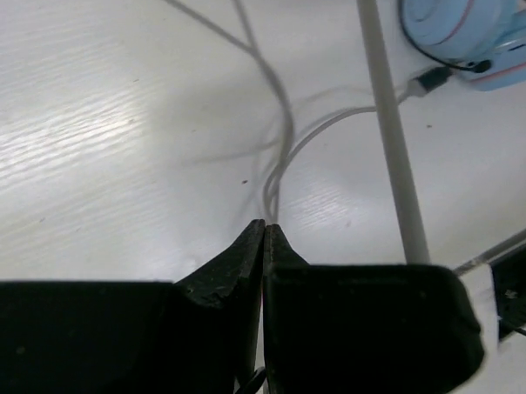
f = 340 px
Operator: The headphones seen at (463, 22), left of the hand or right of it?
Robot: Right!
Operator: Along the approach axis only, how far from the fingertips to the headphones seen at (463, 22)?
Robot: Around 172 mm forward.
